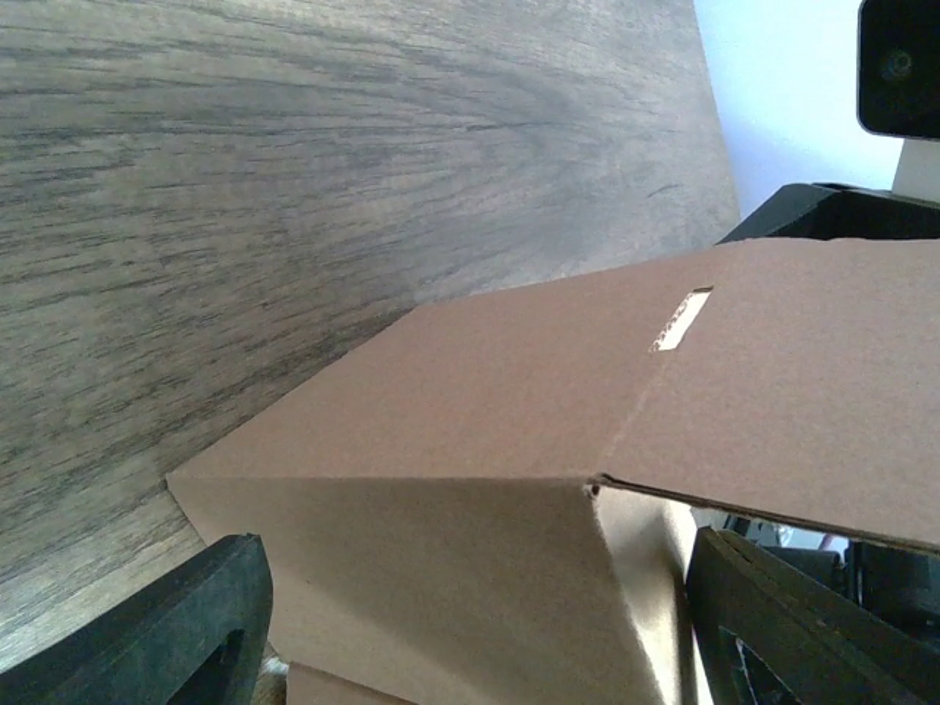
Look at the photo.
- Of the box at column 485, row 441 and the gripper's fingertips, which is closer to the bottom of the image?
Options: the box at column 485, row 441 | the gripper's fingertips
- the gripper's fingertips
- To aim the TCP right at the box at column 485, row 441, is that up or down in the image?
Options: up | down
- up
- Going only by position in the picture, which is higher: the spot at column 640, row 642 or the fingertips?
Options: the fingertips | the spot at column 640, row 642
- the fingertips
